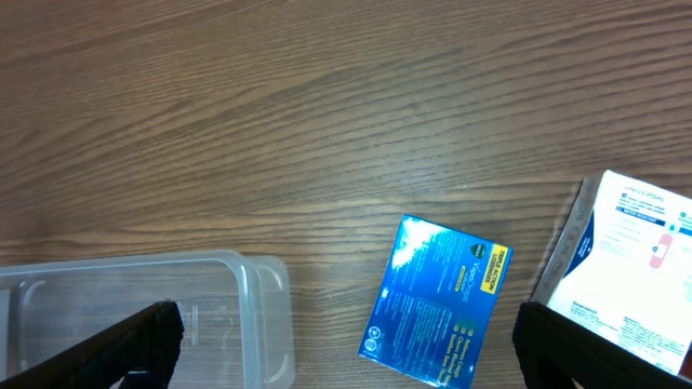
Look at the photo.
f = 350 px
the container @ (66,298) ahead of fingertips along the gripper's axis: 7.9 in
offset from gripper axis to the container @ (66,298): left: 11.1 in, then down: 6.8 in
